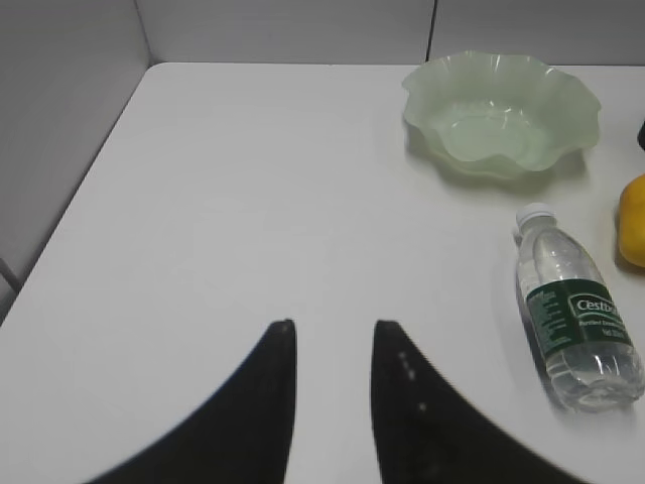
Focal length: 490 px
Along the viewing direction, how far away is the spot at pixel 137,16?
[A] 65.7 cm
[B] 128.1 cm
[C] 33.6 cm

A

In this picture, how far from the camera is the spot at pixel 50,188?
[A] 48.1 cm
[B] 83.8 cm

A

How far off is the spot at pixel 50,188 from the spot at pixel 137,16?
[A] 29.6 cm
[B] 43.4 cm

A

